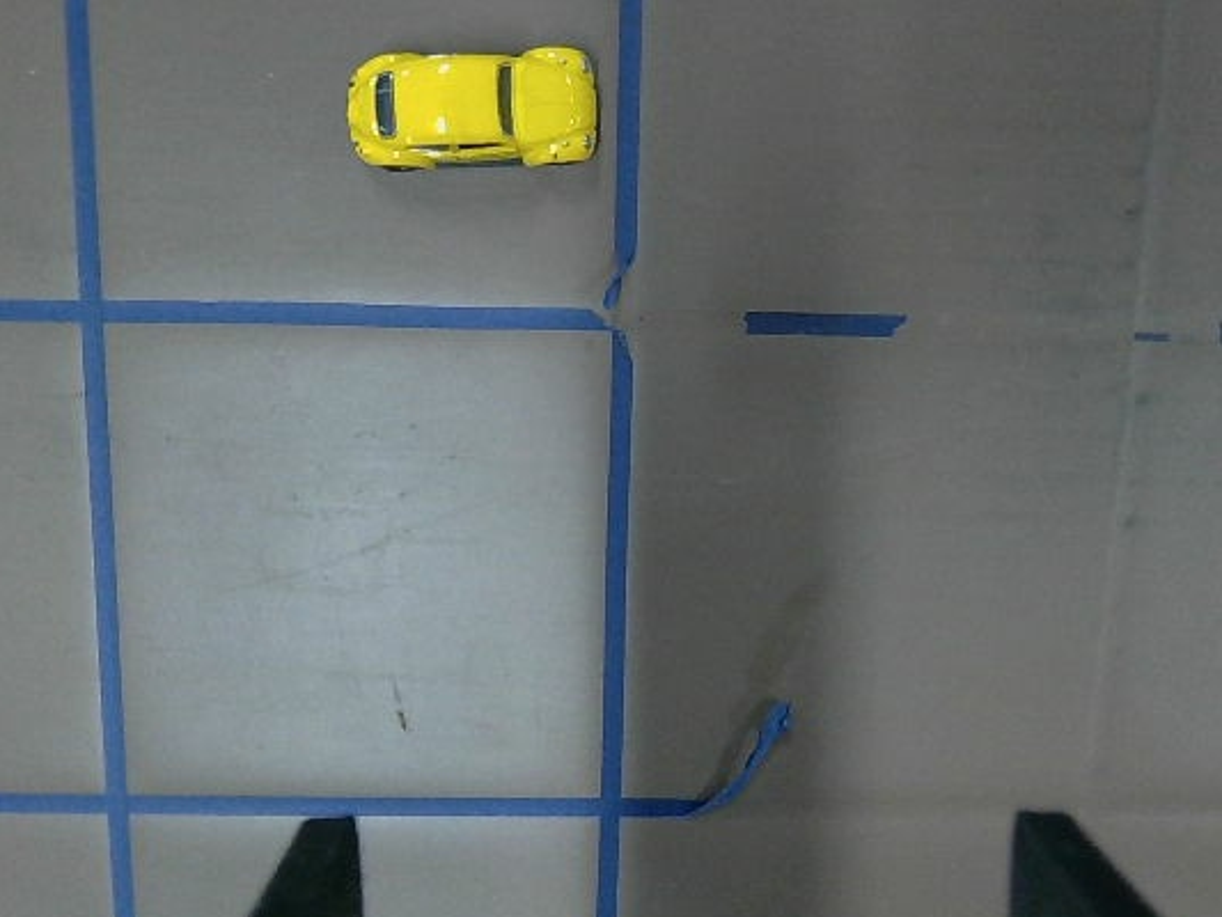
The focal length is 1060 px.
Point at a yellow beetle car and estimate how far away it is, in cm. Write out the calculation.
Pixel: (423, 111)
Edge pixels: (349, 114), (596, 104)
Size in the image = sqrt((596 - 349)**2 + (114 - 104)**2) = 247 px
Physical size ~ 10.4 cm
Distance from the camera = focal length * physical size / size in the image = 1060 * 10.4 / 247 = 44.6 cm
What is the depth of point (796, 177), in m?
0.475
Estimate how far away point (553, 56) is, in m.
0.444
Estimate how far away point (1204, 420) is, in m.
0.497
